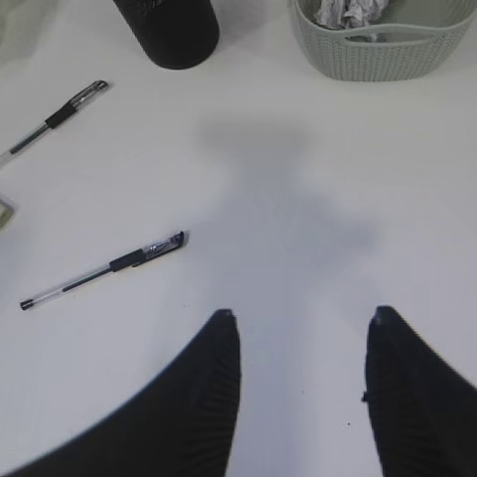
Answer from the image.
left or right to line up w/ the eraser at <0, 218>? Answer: left
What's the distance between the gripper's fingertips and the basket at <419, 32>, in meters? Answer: ~0.323 m
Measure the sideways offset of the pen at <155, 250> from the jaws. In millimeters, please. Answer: left by 121 mm
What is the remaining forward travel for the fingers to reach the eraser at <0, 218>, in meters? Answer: ~0.314 m
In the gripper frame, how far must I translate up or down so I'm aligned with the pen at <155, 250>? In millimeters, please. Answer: down by 130 mm
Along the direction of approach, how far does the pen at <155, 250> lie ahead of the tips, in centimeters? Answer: ~28.3 cm
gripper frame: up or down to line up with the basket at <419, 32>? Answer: up
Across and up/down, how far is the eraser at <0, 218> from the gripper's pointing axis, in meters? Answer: left by 0.265 m; down by 0.110 m
